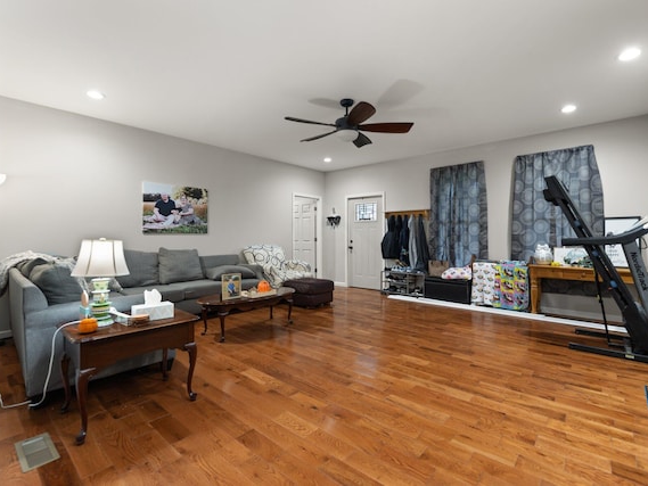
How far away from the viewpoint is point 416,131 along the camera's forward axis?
15.7 ft

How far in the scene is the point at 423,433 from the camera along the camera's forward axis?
6.21ft

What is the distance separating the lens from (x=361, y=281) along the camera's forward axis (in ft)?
23.6

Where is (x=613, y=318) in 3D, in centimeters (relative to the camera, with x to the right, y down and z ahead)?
(391, 102, 429)

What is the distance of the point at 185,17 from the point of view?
240 cm

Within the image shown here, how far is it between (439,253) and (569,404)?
384cm

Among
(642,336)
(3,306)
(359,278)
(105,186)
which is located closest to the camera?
(642,336)

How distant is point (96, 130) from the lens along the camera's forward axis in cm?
445

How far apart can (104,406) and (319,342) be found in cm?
191

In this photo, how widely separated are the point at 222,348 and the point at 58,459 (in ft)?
5.43

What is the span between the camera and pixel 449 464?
5.34 ft

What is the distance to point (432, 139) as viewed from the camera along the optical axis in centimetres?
519

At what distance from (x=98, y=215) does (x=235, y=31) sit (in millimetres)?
3292

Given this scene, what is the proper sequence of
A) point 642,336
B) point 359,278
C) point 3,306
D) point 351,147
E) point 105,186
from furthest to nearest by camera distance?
point 359,278, point 351,147, point 105,186, point 3,306, point 642,336

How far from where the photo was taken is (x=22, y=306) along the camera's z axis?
7.51ft

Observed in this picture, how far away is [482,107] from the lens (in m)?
3.91

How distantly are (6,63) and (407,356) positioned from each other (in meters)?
4.53

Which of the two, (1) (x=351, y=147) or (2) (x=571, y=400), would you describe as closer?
(2) (x=571, y=400)

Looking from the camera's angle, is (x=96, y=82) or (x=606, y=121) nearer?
(x=96, y=82)

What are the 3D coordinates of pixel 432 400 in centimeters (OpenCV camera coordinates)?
(76, 110, 226)

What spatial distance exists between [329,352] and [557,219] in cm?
392

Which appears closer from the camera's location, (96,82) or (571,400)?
(571,400)

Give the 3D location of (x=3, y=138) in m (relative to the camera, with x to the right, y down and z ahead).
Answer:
(-3.58, -1.17, 3.79)
